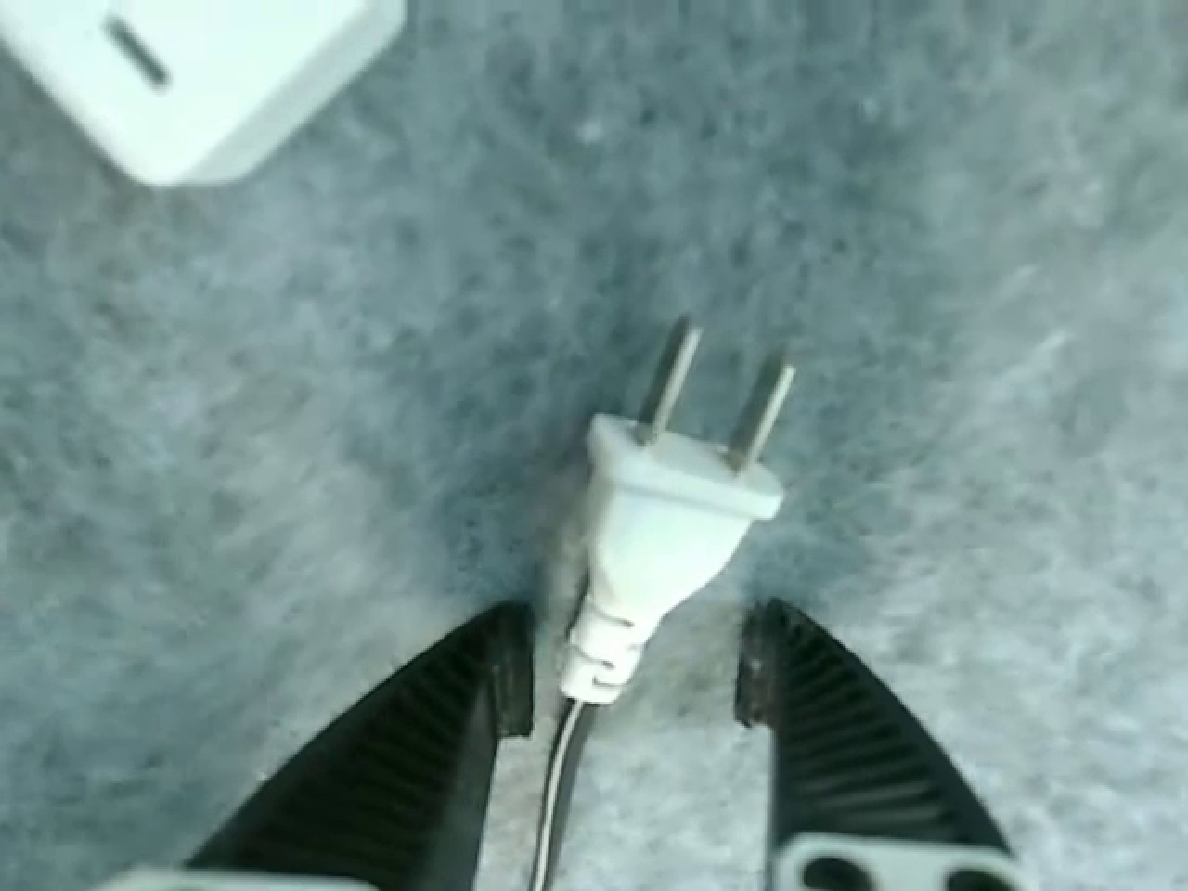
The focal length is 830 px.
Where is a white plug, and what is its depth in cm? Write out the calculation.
Location: (674, 502)
Edge pixels: (588, 505), (750, 524)
Span in pixels = sqrt((750 - 588)**2 + (524 - 505)**2) = 163 px
True span ~ 2.0 cm
Depth = focal length * true span / span in pixels = 830 * 2.0 / 163 = 10.2 cm
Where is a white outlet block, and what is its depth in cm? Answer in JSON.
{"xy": [188, 88], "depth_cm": 7.1}
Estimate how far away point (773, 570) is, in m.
0.11
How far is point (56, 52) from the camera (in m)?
0.07
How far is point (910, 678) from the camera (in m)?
0.12
